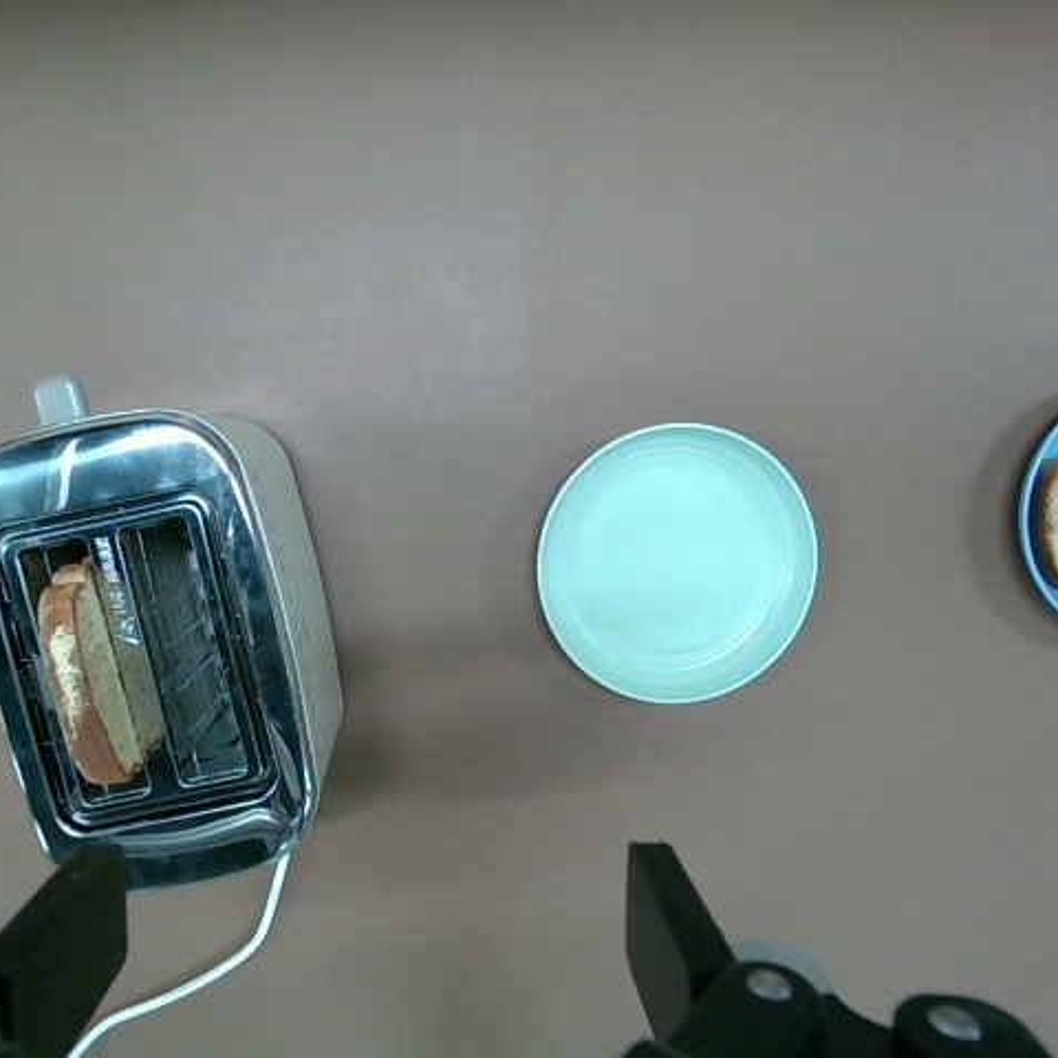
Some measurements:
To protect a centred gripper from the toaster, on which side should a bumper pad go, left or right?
left

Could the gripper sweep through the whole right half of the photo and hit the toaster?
no

